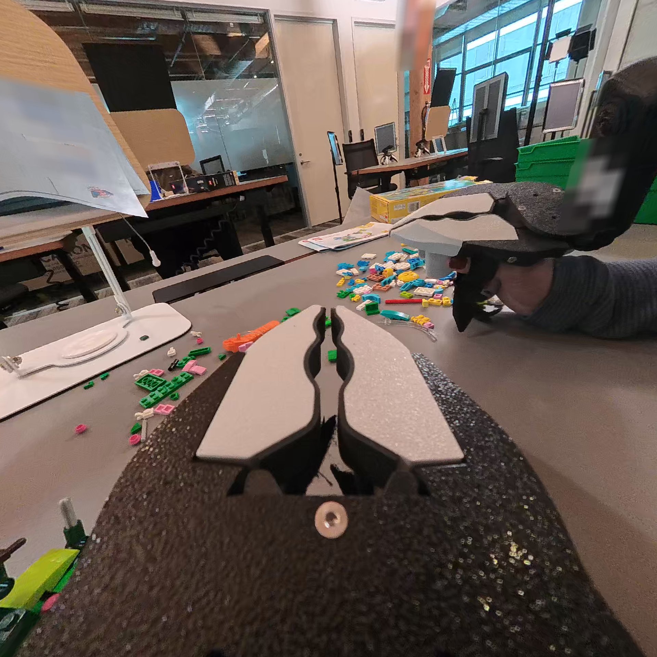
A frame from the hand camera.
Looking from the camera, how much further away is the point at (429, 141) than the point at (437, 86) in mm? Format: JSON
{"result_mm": 391}

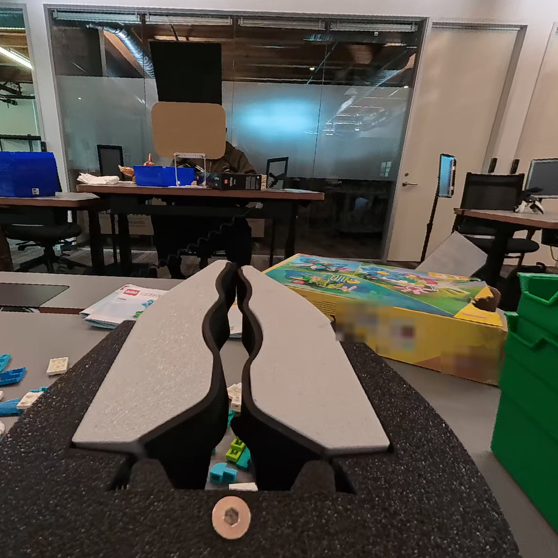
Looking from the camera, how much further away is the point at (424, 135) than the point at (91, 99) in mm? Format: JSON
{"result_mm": 574}

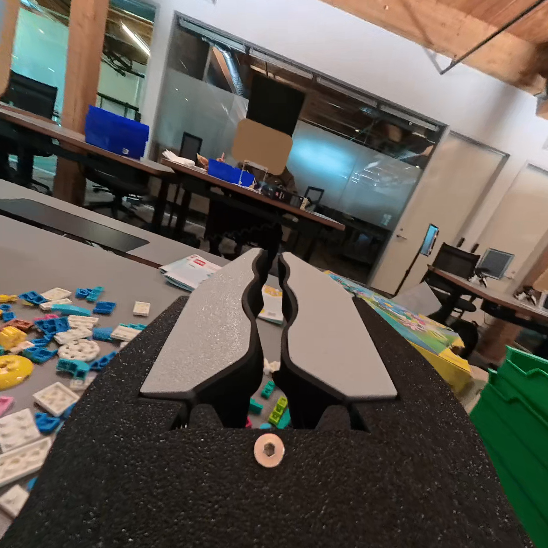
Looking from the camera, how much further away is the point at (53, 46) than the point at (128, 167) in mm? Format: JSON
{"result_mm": 1800}

